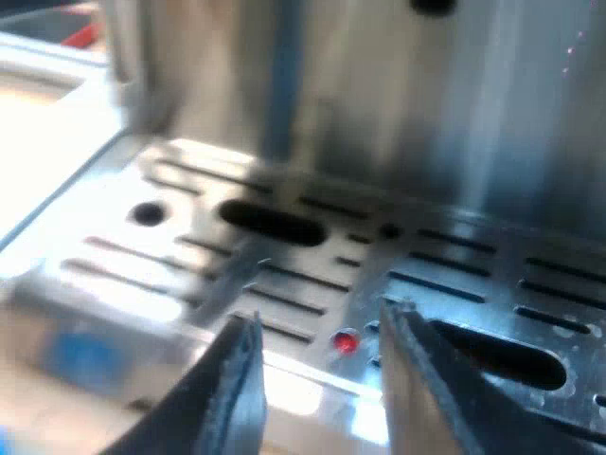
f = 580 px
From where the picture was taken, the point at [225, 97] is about 290 mm away.
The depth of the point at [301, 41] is 254 mm.
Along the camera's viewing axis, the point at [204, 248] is 264 mm out.
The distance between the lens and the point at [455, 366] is 98 mm.
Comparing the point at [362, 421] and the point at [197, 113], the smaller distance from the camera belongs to the point at [362, 421].
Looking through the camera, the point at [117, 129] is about 333 mm away.
